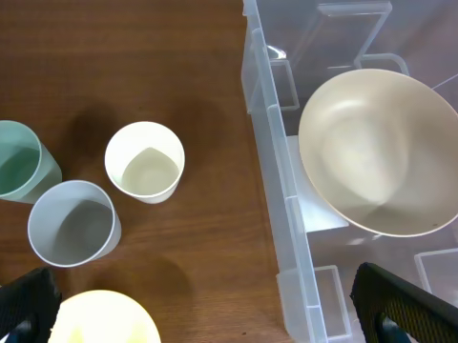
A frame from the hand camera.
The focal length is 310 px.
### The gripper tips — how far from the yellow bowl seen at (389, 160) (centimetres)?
36.7

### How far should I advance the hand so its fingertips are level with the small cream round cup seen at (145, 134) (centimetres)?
24.0

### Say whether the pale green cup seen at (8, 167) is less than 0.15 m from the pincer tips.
no

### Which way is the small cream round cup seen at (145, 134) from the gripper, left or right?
left

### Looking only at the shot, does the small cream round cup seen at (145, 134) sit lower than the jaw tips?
no

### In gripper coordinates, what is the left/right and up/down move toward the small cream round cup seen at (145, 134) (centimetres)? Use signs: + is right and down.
(-6.7, 3.6)

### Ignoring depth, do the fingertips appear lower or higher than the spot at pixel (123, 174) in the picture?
lower

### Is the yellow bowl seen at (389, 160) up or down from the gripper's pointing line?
down

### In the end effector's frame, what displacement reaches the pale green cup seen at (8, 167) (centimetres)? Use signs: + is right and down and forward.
(-22.9, 7.6, 24.5)

